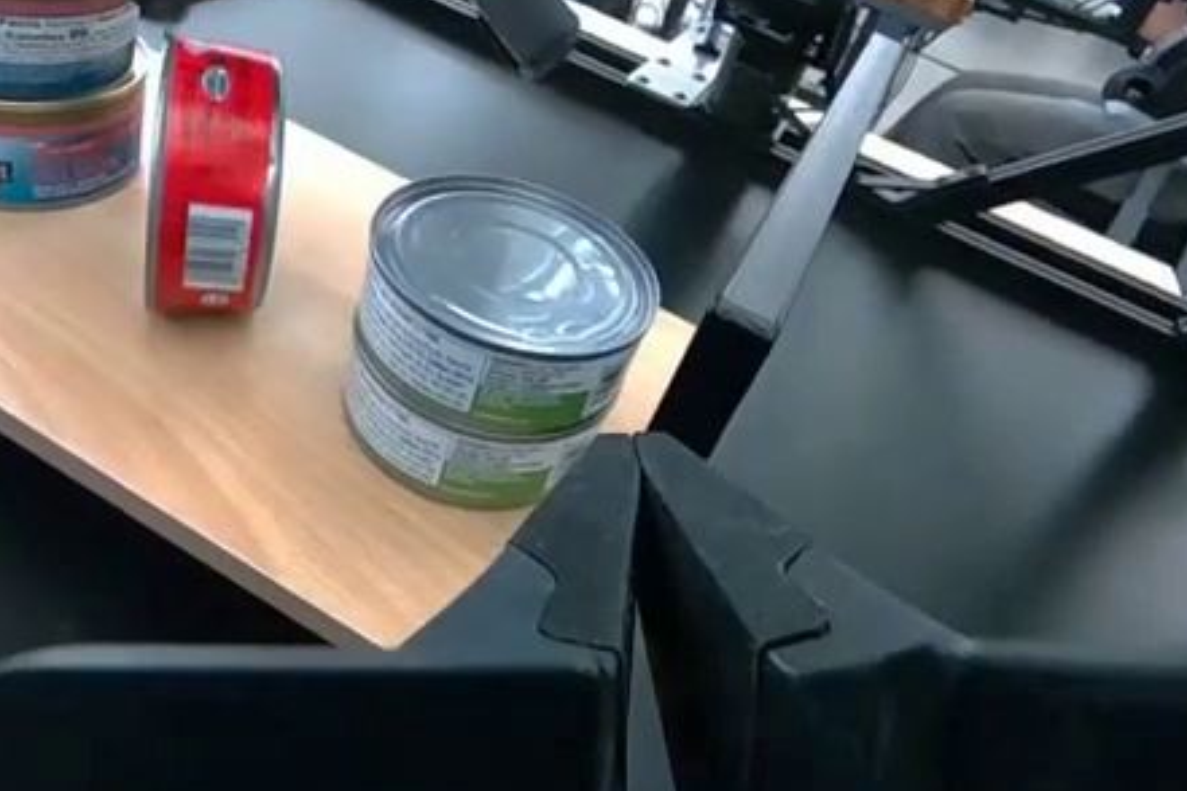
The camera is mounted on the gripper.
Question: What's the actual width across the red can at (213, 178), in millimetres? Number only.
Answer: 34

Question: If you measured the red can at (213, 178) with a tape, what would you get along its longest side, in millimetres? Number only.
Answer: 79

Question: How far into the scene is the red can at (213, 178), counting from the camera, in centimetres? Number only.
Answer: 24.0

